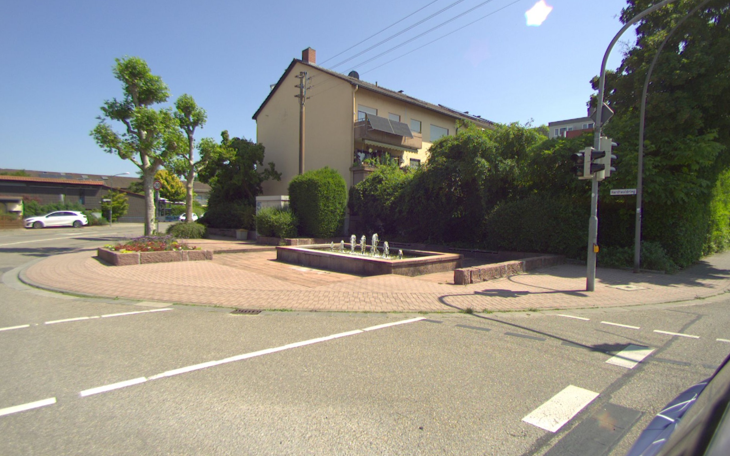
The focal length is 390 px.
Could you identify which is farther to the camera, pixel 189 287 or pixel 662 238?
pixel 662 238

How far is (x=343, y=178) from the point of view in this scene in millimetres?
20440

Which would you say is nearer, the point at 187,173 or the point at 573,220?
the point at 573,220

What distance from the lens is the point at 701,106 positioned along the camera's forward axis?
11.9 meters

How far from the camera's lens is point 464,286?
888 centimetres

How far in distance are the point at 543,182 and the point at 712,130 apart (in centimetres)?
522

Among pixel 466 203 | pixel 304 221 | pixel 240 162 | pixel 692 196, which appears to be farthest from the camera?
pixel 240 162

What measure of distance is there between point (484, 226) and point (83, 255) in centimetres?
1579

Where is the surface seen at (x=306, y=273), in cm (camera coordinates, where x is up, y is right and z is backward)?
(-127, -171, -1142)

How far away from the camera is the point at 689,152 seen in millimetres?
11332

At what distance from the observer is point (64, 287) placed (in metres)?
8.06

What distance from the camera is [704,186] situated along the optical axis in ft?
44.6

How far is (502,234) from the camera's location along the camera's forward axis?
14.7 meters

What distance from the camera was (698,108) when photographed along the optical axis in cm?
1407

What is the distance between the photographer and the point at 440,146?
17259 millimetres

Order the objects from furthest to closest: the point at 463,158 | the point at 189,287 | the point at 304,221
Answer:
the point at 304,221 → the point at 463,158 → the point at 189,287

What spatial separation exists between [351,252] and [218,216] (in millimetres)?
17327

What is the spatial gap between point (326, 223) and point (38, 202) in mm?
37111

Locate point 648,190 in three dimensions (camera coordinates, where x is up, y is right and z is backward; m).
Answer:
(1.13, 8.82, -12.45)

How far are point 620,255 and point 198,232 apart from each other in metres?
21.7

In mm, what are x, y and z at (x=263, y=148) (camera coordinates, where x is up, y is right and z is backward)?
(5300, -7009, -26883)

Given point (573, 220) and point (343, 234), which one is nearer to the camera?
point (573, 220)

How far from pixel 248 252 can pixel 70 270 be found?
711 centimetres
